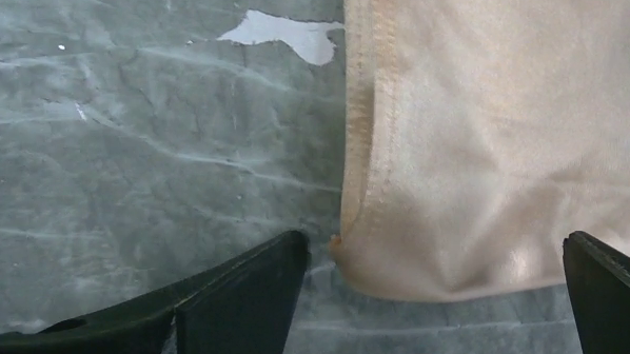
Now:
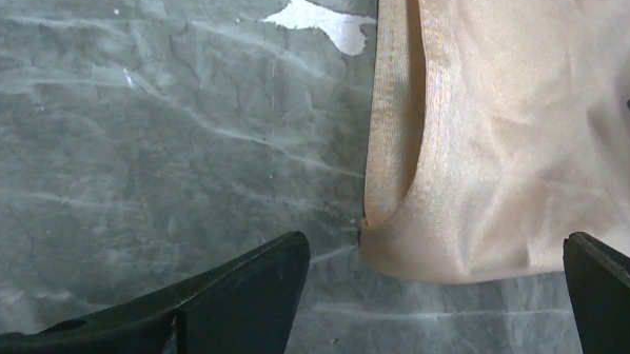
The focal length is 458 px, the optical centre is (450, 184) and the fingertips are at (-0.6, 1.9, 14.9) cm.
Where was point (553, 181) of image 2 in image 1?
[569, 182]
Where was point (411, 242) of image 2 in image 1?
[378, 263]
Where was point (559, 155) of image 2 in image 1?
[577, 151]
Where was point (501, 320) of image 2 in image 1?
[517, 332]
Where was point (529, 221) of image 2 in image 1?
[536, 229]
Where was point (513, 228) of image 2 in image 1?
[515, 236]
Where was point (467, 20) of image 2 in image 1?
[450, 14]
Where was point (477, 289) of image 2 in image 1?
[485, 300]
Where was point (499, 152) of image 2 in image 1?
[498, 154]
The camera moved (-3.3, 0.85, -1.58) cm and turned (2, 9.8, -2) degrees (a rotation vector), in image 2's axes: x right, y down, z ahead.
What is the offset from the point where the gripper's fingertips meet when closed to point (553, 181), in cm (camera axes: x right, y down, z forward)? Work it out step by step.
Same point in image 1: (569, 182)
Lens distortion: small
With the camera's turn undone = (569, 182) rotated by (-2, -9.8, 2) degrees = (488, 201)
Parallax in x = 488 - 553 = -65 px
Pixels from centre = 488 - 450 = 38 px
Depth = (focal length * move right - pixels from centre * move ahead) / parallax = (458 * (-3.3) - 38 * (-1.58)) / (-65) = (-1511.4 - (-60.04)) / (-65) = -1451.36 / (-65) = 22.3 cm
Right of the camera = (x - centre x) * depth / focal length = (553 - 450) * 22.3 / 458 = 5.0 cm
Down from the camera = (y - centre y) * depth / focal length = (181 - 184) * 22.3 / 458 = -0.1 cm
Offset = (right, down, depth) - fingertips = (5.0, -0.1, 22.3) - (-0.6, 1.9, 14.9) = (5.6, -2.0, 7.4) cm
Between the fingers? no
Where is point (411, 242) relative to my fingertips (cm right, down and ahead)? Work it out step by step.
Same point in image 1: (378, 263)
Lens distortion: small
With the camera's turn undone = (378, 263) rotated by (-2, -9.8, 2) degrees = (291, 279)
Parallax in x = 291 - 411 = -120 px
Pixels from centre = 291 - 450 = -159 px
Depth = (focal length * move right - pixels from centre * move ahead) / parallax = (458 * (-3.3) - (-159) * (-1.58)) / (-120) = (-1511.4 - 251.22) / (-120) = -1762.62 / (-120) = 14.7 cm
Right of the camera = (x - centre x) * depth / focal length = (411 - 450) * 14.7 / 458 = -1.3 cm
Down from the camera = (y - centre y) * depth / focal length = (242 - 184) * 14.7 / 458 = 1.9 cm
Offset = (right, down, depth) - fingertips = (-1.3, 1.9, 14.7) - (-0.6, 1.9, 14.9) = (-0.7, 0.0, -0.2) cm
Between the fingers? yes
